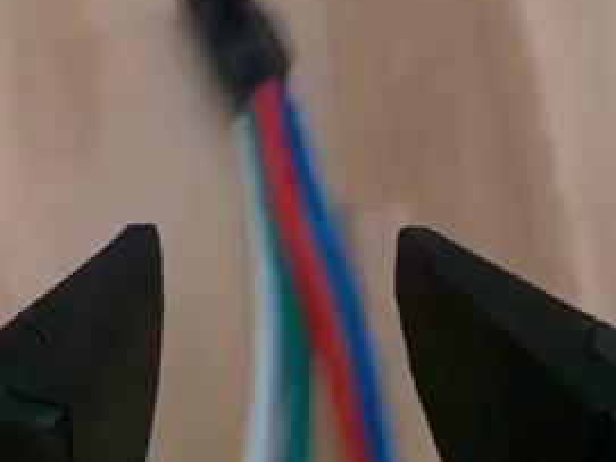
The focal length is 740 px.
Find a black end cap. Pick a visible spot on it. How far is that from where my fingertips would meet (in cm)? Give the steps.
Where the fingertips would meet: at (292, 257), depth ~ 11.0 cm
Black end cap: at (230, 28), depth ~ 16.8 cm
Ahead = object depth - fingertip depth = 16.8 - 11.0 = 5.8 cm
Right of the fingertips ~ -0.9 cm
Down from the fingertips ~ -4.2 cm
Distance = sqrt(ahead**2 + right**2 + down**2) = sqrt(5.8**2 + (-0.9)**2 + (-4.2)**2) = 7.2 cm
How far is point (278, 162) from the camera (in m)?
0.17
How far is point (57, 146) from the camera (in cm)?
16.2
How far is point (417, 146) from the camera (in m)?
0.17
